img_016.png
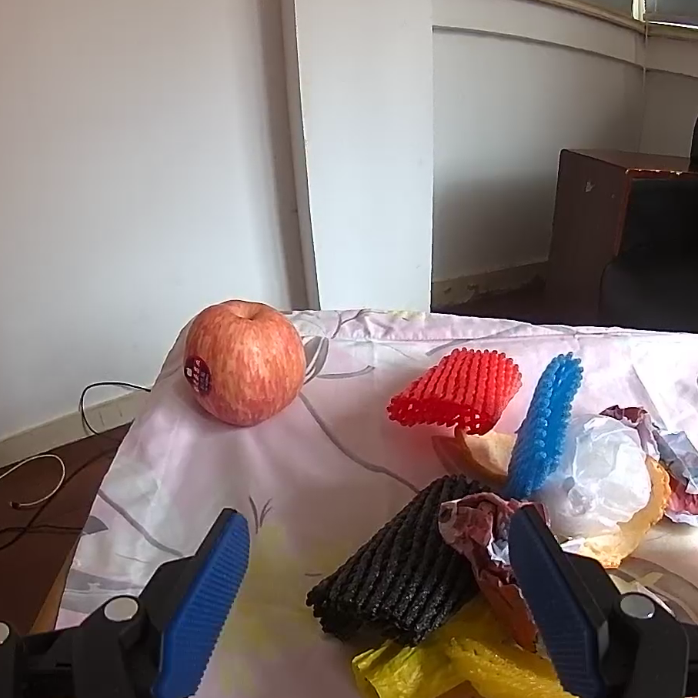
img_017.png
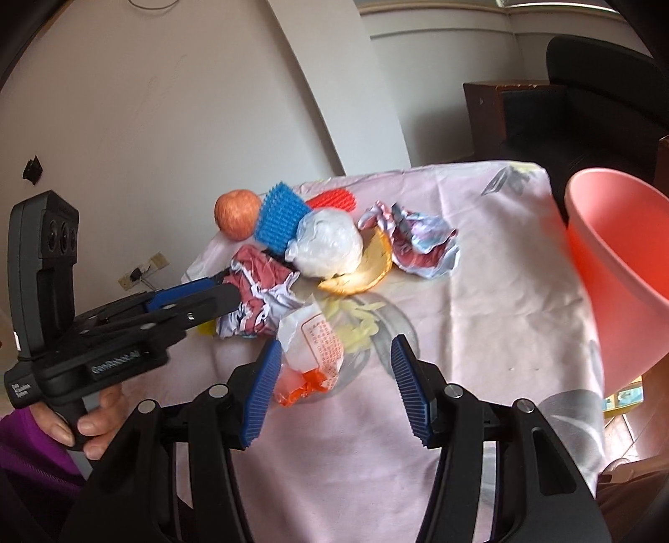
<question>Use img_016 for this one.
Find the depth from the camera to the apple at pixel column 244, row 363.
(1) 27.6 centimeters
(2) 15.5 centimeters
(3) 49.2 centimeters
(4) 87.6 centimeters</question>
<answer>(1) 27.6 centimeters</answer>
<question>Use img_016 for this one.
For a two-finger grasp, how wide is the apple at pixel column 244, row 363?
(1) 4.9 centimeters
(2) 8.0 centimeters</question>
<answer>(2) 8.0 centimeters</answer>
